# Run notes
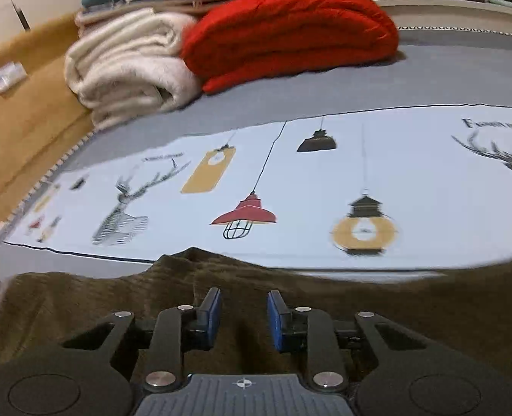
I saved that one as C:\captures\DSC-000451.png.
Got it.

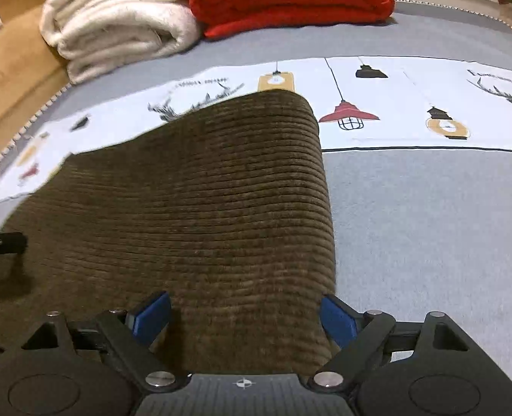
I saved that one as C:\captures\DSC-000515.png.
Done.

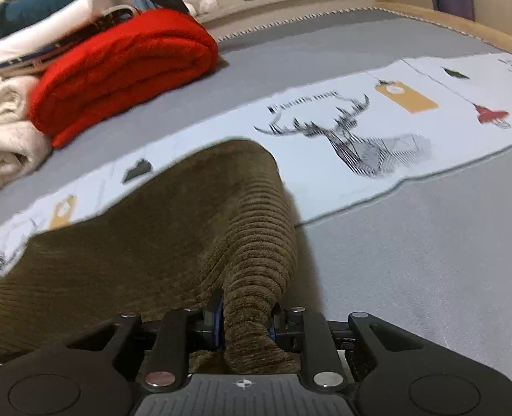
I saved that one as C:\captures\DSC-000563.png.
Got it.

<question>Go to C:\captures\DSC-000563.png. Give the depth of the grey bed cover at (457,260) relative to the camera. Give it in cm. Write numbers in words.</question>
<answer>Nineteen centimetres</answer>
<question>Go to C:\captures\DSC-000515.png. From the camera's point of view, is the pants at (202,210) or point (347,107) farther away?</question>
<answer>Point (347,107)</answer>
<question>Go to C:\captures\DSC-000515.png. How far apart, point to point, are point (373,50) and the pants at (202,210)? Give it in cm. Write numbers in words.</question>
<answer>Fifty-five centimetres</answer>
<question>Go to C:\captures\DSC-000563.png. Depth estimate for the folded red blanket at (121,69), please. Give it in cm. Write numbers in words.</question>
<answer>Sixty-four centimetres</answer>
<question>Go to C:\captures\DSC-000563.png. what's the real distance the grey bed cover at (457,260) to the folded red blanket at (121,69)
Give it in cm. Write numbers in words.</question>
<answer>Eighty centimetres</answer>
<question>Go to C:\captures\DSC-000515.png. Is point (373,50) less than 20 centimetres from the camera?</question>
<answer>No</answer>
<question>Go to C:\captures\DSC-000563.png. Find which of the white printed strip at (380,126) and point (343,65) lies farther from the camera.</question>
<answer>Point (343,65)</answer>
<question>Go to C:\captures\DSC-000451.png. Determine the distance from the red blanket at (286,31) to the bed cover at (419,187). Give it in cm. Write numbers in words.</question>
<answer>Fifty-six centimetres</answer>
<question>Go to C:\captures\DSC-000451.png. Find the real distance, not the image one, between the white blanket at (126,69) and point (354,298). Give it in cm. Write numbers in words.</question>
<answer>Ninety-three centimetres</answer>
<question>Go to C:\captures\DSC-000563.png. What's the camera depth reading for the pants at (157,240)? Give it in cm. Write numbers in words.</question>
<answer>Twenty-two centimetres</answer>
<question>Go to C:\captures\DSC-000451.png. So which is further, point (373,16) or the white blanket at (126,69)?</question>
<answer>The white blanket at (126,69)</answer>
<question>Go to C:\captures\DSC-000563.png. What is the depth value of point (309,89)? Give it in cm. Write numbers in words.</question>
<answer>Forty-seven centimetres</answer>
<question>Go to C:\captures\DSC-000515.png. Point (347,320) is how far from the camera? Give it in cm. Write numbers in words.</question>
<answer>Ten centimetres</answer>
